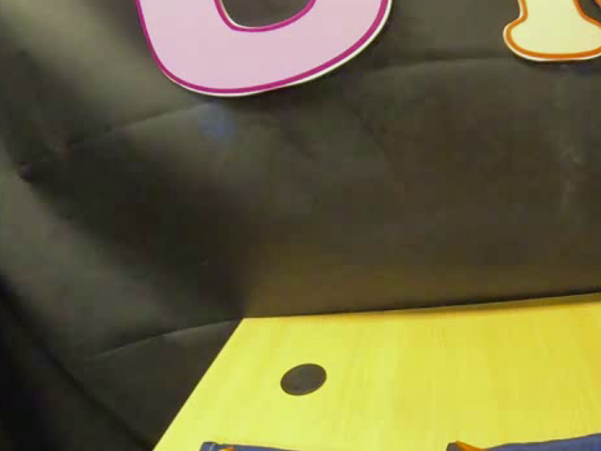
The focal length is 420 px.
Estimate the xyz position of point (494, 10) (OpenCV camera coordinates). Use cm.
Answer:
(15.6, -21.7, 28.3)

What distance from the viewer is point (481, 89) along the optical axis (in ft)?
1.05

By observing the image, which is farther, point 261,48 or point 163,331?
point 163,331

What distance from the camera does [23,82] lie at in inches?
15.95

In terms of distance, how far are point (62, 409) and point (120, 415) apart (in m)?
0.13

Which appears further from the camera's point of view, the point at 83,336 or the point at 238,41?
the point at 83,336

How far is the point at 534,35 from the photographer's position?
0.914 ft

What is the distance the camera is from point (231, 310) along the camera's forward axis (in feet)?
1.70

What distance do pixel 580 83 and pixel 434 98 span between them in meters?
0.14

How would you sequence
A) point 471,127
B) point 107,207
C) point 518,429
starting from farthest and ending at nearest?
point 107,207 > point 471,127 > point 518,429

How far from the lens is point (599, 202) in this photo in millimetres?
335

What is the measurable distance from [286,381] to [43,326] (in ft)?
1.55

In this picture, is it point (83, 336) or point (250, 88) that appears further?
point (83, 336)

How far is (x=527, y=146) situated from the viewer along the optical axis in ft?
1.09

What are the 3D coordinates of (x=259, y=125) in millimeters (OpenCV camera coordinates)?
(-41, -110, 391)

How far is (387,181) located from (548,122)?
0.549ft

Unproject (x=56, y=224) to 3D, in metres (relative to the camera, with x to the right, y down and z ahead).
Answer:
(-0.335, -0.014, 0.498)

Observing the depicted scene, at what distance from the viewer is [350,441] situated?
288 millimetres

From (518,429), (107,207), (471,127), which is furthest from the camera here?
(107,207)

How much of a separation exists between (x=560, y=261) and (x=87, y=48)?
582 mm

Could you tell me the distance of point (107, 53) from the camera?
1.259 feet

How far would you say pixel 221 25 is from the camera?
34.6 cm

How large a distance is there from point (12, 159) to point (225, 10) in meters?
0.36
